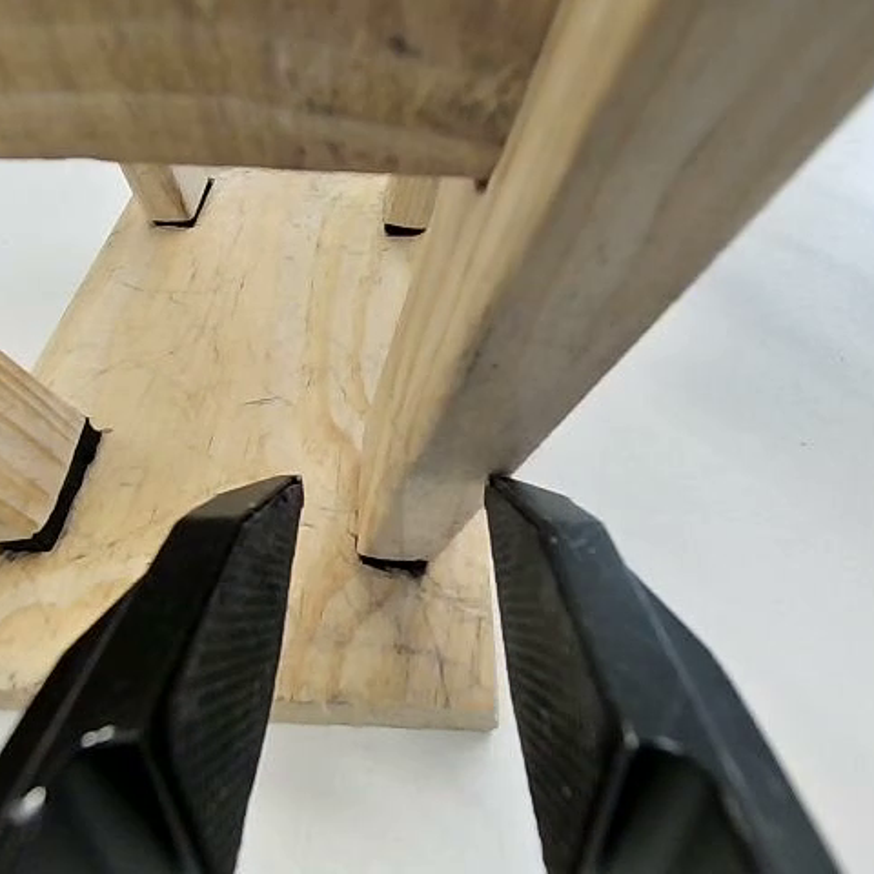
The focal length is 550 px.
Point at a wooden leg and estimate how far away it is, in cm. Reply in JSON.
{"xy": [667, 117], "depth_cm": 4.2}
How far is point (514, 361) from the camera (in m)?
0.062
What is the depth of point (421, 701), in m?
0.116
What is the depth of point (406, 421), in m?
0.081
